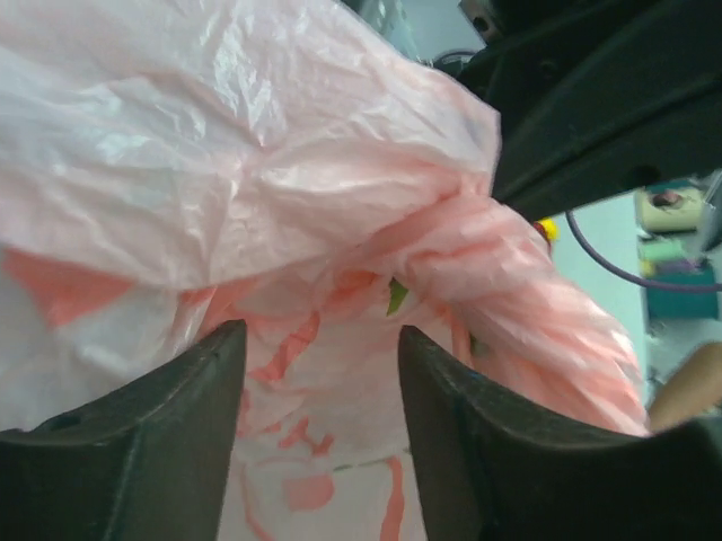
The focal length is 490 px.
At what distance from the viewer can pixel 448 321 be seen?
14.3cm

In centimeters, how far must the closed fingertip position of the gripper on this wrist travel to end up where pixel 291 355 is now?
1.5

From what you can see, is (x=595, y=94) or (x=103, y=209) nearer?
(x=103, y=209)

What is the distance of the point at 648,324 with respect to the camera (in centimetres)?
251.7

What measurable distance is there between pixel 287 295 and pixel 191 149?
0.180 ft

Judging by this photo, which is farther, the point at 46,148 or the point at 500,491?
the point at 46,148

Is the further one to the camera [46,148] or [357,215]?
[357,215]

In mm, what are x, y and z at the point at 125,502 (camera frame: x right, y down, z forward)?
(-31, 31, 62)

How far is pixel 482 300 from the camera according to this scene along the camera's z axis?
0.412ft

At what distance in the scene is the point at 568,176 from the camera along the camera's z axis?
139 mm

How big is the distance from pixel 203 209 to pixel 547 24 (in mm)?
114

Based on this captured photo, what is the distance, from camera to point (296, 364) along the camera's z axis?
0.158m

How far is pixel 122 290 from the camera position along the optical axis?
0.118 meters

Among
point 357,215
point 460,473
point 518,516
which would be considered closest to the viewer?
point 518,516

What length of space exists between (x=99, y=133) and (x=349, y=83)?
54 mm

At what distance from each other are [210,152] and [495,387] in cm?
7.6

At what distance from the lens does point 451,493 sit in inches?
3.48

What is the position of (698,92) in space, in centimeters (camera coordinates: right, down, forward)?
(8.0, -4.2, 12.0)

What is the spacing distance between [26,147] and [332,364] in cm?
10.5

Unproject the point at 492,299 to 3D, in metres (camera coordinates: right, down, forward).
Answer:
(0.032, 0.007, 0.124)

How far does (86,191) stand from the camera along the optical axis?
0.095m

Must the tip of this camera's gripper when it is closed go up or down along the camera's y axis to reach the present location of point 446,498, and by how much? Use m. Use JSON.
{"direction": "down", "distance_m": 0.024}

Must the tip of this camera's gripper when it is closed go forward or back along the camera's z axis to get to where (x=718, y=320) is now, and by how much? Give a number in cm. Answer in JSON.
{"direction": "forward", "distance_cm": 223.7}

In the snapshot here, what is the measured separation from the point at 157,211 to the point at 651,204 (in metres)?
3.110

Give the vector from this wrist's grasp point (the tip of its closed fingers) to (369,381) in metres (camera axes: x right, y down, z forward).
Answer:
(0.016, 0.018, 0.015)

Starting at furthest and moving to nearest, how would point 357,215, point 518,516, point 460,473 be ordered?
point 357,215 > point 460,473 > point 518,516

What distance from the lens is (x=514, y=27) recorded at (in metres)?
0.167
